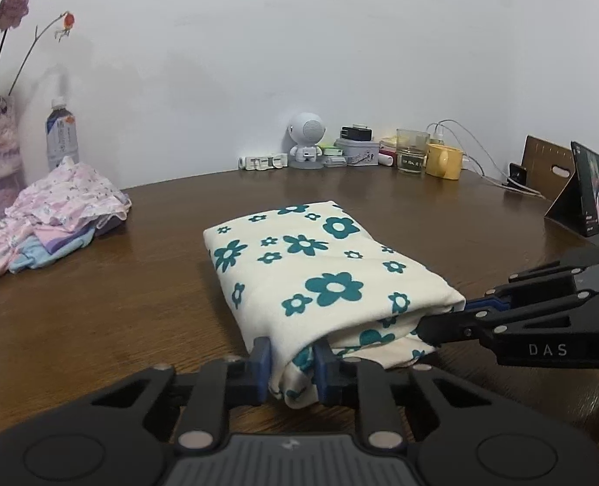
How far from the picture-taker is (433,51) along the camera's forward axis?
0.864 meters

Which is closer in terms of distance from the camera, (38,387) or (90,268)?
(38,387)

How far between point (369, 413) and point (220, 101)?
2.320 ft

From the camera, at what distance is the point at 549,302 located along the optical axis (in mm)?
128

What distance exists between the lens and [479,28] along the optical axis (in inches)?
35.59

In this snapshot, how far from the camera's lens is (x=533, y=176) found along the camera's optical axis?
1.102 meters

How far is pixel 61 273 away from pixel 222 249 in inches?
8.30

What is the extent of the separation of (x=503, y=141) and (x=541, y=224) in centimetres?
91.9

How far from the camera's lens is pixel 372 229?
40.7 cm

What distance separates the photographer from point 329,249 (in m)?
0.213

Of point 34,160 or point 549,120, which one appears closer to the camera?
point 34,160

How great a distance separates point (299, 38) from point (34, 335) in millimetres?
779

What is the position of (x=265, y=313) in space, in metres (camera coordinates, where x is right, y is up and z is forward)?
(-0.018, -0.037, 0.164)

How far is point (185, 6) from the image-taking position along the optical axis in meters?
0.518

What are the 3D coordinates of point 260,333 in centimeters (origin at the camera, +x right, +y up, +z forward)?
(-2.0, -4.7, 16.2)

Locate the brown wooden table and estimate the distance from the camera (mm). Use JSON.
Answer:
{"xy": [75, 312], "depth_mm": 224}

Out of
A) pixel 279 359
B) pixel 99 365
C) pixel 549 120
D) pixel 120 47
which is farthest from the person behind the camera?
pixel 549 120

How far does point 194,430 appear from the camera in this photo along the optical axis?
59mm
